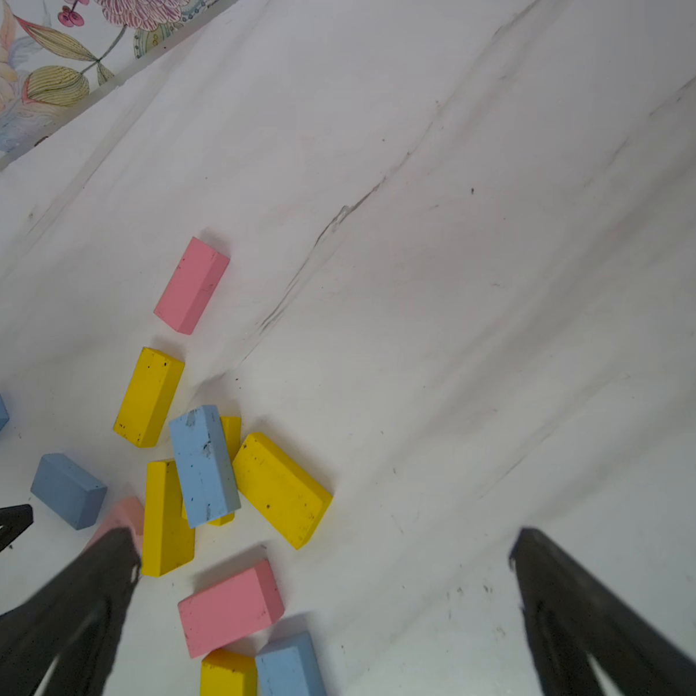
Input: In a frame centered on the blue block seen at (x=64, y=484) with image x pointing right, is the x coordinate of the pink block seen at (x=238, y=607) positive or negative?
A: positive
B: negative
Output: A
Input: Which way should a virtual pan shift the view, right or left, so that the blue block seen at (x=64, y=484) drifts toward the edge?
A: right
B: left
Output: A
Input: If fog creeps into the image from the bottom edge, which of the pink block seen at (x=238, y=607) or the blue block seen at (x=64, y=484) is swallowed first?
A: the pink block
B: the blue block
Output: A
Input: If you crop this photo from the top edge downward, is the blue block seen at (x=64, y=484) the last of the two to be cut away, compared with the pink block seen at (x=238, y=607)?
A: no
B: yes
Output: A
